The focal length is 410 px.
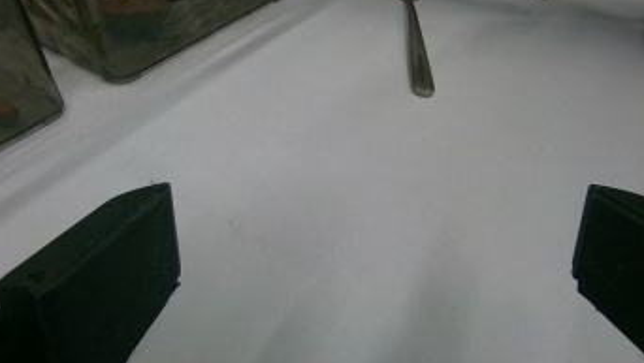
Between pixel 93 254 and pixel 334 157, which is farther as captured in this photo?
pixel 334 157

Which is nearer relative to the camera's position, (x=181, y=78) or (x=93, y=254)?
(x=93, y=254)

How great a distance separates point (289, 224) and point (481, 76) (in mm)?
167

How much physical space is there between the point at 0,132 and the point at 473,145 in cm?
21.2

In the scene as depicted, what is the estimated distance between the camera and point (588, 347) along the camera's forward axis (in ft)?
0.46

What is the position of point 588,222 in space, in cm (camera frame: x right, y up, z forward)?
(5.2, -0.8, 7.8)

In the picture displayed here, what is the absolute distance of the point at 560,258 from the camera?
0.17m

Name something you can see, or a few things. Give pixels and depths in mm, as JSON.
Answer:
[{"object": "fork", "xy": [411, 25], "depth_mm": 284}]

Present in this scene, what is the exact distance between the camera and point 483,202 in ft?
0.60

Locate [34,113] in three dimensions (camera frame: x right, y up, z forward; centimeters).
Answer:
(-12.4, 2.9, 18.0)

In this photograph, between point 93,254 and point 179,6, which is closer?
point 93,254

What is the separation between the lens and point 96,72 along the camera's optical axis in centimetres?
21.2

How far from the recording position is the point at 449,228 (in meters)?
0.17

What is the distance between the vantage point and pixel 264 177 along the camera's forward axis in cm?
17.8

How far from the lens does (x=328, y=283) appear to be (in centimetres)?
14.8

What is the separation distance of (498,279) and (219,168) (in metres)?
0.12

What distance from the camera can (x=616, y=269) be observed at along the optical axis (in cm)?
7.3

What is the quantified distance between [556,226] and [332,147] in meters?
0.11
